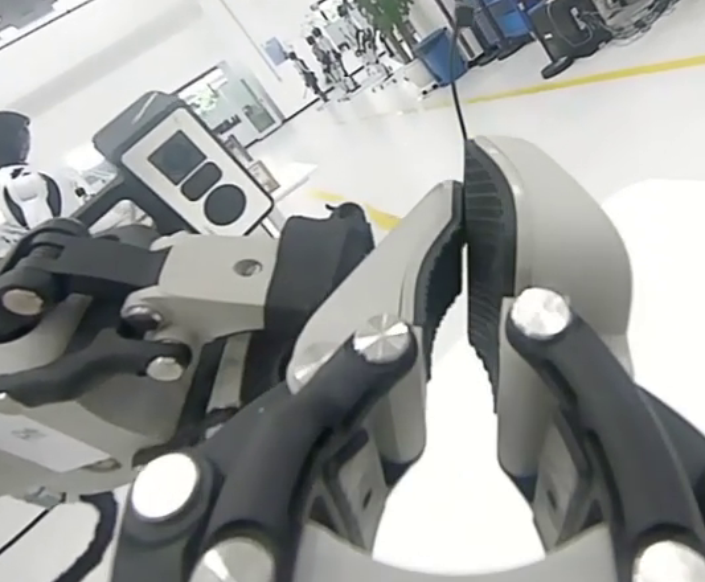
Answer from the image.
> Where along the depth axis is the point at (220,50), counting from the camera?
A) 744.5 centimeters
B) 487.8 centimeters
A
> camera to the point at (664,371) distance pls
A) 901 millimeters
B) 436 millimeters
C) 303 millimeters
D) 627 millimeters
B
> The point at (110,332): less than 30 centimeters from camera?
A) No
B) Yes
B
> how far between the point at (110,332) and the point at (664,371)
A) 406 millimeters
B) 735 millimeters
A
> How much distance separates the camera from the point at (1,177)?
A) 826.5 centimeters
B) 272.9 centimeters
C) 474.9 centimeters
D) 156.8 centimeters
B
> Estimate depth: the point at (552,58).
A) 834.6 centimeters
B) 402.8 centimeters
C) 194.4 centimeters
B
